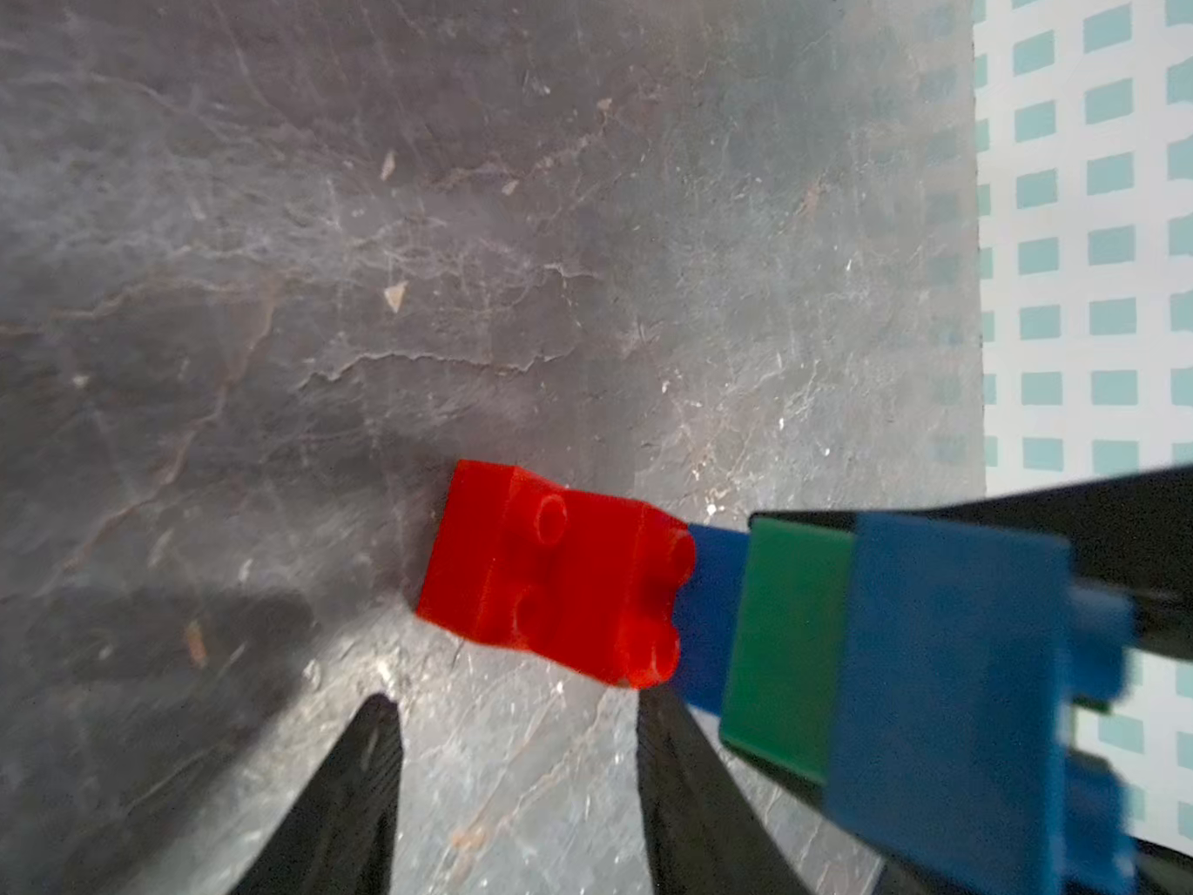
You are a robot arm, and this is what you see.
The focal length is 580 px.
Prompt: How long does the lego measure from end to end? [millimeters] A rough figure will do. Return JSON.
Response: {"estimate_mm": 50}

